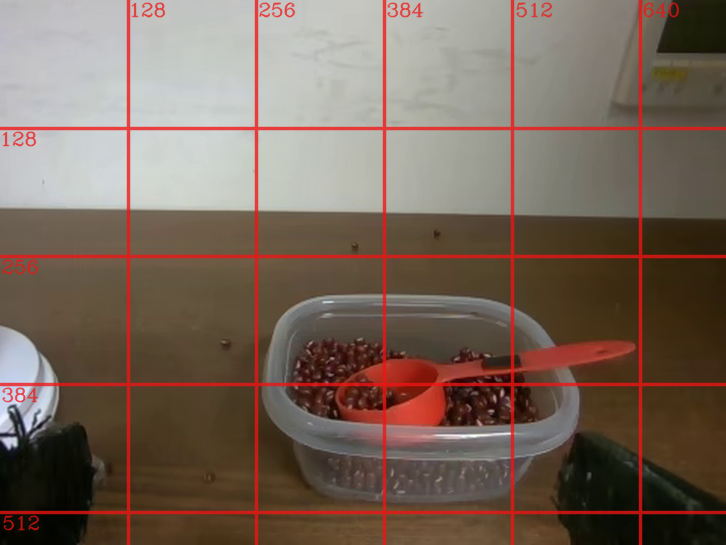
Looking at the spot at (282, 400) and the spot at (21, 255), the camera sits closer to the spot at (282, 400).
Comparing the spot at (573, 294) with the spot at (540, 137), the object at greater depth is the spot at (540, 137).
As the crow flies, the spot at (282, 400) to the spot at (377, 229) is 14.5 inches.
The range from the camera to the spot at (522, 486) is 11.4 inches.
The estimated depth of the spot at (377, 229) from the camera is 22.9 inches.
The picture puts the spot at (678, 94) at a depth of 22.3 inches.
